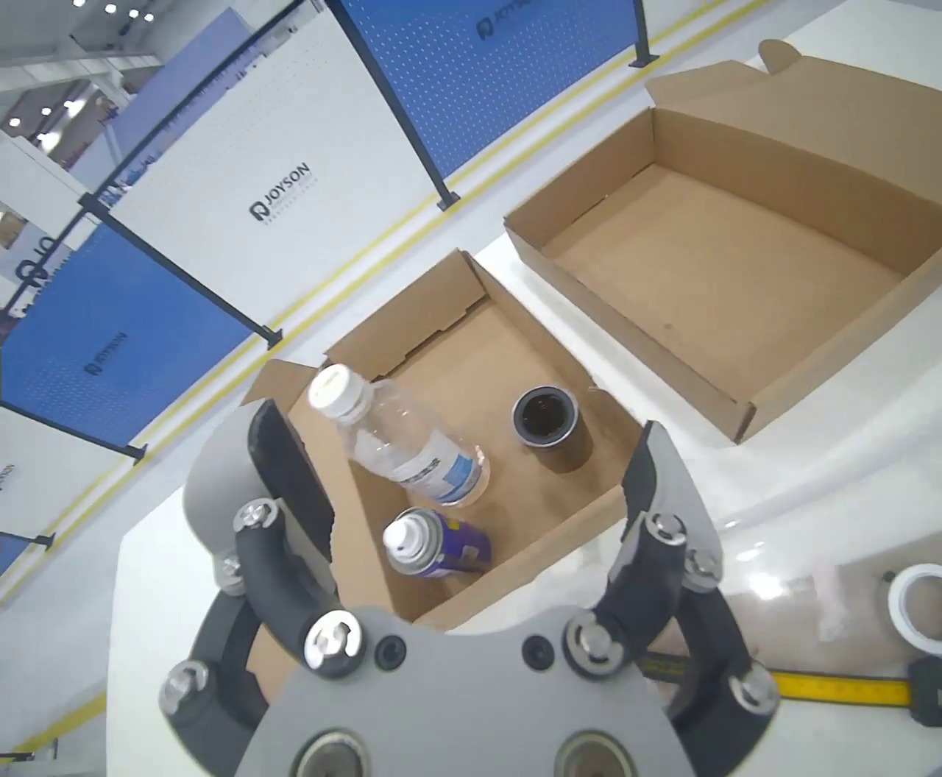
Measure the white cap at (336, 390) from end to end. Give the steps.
Actual span ≈ 3.0 cm
Edges: (322, 413), (350, 370)
Apparent span = √((350 - 322)² + (413 - 370)²) = 51 px
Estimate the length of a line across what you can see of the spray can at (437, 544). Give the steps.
Actual span ≈ 4.4 cm
Edges: (437, 512), (437, 577)
Apparent span = 577 - 512 = 65 px
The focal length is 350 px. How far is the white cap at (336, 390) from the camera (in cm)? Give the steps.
Distance = focal length · actual span / apparent span = 350 · 3.0 / 51 = 20.6 cm
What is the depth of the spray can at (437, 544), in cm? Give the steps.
Distance = focal length · actual span / apparent span = 350 · 4.4 / 65 = 23.7 cm
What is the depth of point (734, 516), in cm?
24.0
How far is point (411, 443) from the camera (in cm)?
23.1
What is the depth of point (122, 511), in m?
2.354
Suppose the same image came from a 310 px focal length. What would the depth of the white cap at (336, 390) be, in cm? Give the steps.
Distance = focal length · actual span / apparent span = 310 · 3.0 / 51 = 18.2 cm
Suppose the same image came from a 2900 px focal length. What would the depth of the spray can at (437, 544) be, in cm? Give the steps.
Distance = focal length · actual span / apparent span = 2900 · 4.4 / 65 = 196.3 cm
